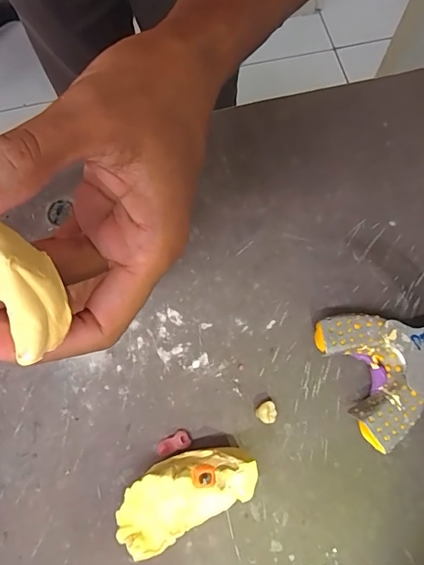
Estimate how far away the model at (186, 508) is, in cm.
21.3
